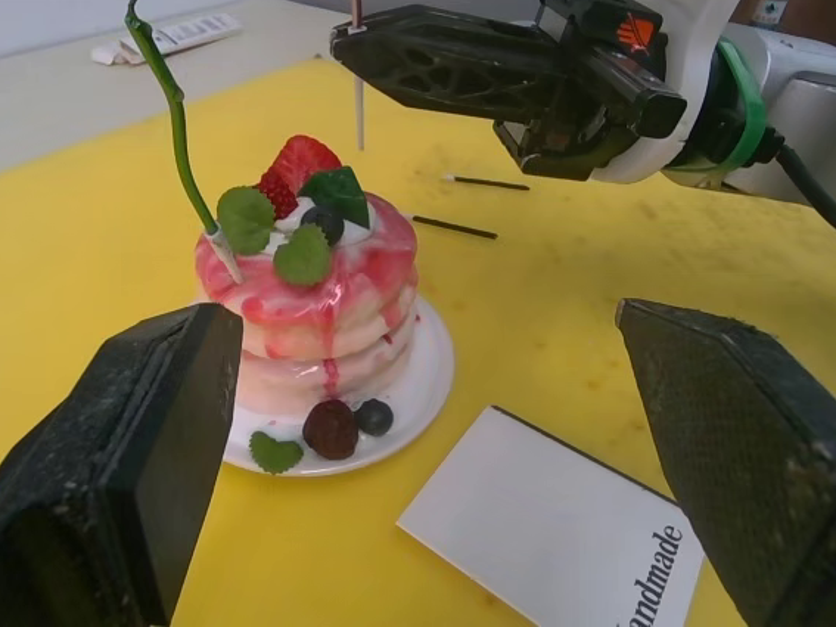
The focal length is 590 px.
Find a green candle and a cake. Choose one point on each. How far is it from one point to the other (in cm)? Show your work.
Green candle: at (177, 111), depth: about 15.1 cm
Cake: at (311, 282), depth: about 19.0 cm
Gap in the image plane: about 5.5 cm
Depth gap = 19.0 - 15.1 = 3.9 cm
Distance = sqrt(gap in the image plane^2 + depth gap^2) = sqrt(5.5^2 + 3.9^2) = 6.7 cm
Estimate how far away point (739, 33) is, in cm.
20.9
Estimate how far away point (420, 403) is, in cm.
23.2
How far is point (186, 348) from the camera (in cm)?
7.5
